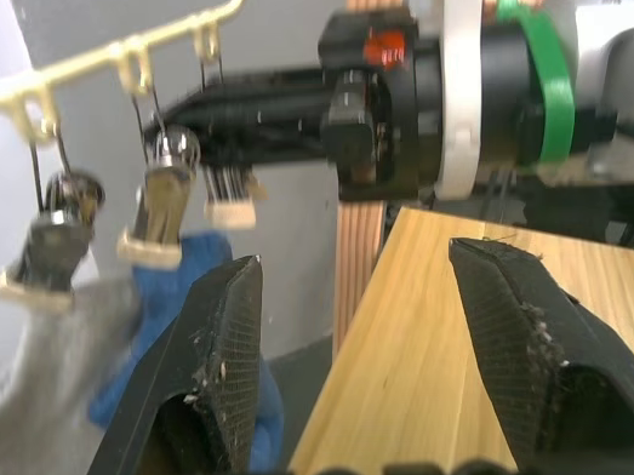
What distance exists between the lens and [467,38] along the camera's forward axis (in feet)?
0.44

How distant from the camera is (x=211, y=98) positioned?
15.4 centimetres

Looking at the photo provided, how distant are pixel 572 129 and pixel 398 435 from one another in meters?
0.24

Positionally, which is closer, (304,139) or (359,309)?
(304,139)

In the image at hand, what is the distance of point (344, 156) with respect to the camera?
0.14 m

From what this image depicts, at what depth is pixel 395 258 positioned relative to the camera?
47.1 centimetres

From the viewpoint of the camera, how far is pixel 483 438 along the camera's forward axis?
31.5cm

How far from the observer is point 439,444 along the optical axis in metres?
0.31

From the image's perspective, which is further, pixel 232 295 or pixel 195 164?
pixel 195 164

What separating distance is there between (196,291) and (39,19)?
869 millimetres

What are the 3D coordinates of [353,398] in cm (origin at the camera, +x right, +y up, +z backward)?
(2.5, -11.0, -32.8)

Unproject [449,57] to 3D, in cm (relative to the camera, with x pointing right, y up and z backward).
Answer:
(3.8, 5.1, -13.5)

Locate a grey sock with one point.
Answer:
(33,407)

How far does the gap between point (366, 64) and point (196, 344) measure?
0.10 m

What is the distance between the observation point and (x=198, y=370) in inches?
2.62

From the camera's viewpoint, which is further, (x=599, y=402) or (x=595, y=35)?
(x=595, y=35)

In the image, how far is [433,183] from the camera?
0.16m

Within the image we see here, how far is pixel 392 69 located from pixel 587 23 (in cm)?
5.4
